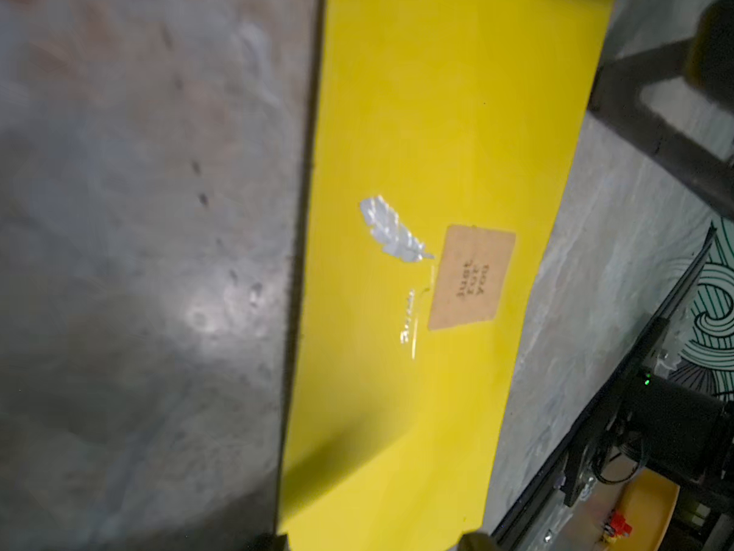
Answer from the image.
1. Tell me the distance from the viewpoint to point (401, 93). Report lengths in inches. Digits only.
3.2
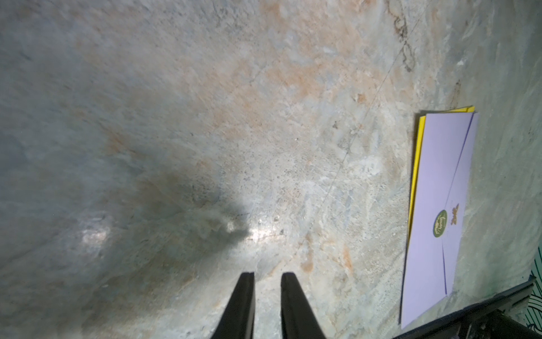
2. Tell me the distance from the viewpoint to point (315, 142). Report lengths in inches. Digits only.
5.1
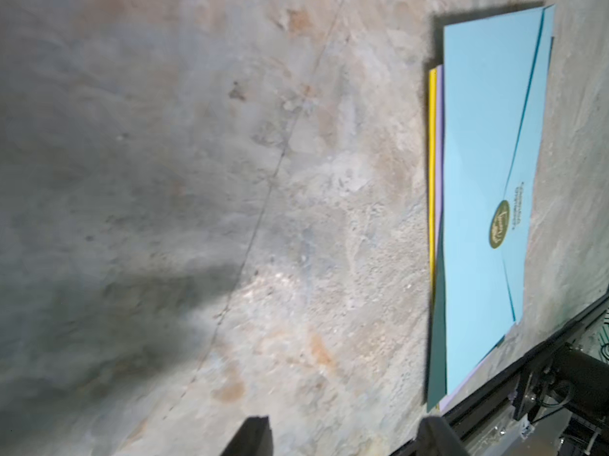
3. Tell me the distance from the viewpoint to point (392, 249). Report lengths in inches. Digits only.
6.4
